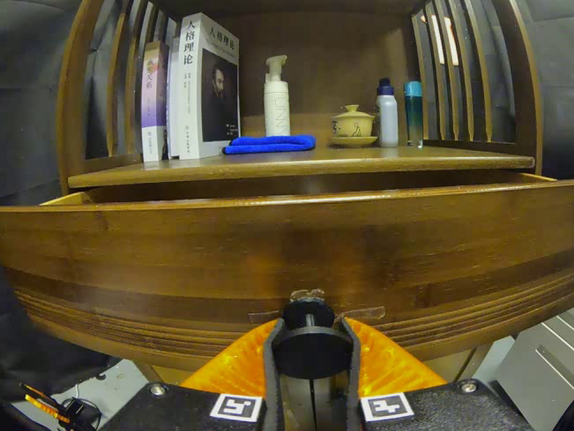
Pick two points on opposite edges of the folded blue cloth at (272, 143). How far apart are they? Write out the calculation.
True size ≈ 14.1 cm
Opposite edges: (225, 146), (314, 141)
Size in the image = √((314 - 225)² + (146 - 141)²) = 89 px
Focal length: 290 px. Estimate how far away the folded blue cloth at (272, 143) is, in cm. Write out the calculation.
Distance from the camera = focal length · true size / size in the image = 290 · 14.1 / 89 = 45.9 cm
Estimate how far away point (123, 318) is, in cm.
14.5
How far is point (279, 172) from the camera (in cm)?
25.1
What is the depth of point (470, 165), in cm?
25.2
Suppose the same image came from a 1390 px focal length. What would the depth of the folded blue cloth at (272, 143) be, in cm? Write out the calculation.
Distance from the camera = focal length · true size / size in the image = 1390 · 14.1 / 89 = 220.2 cm
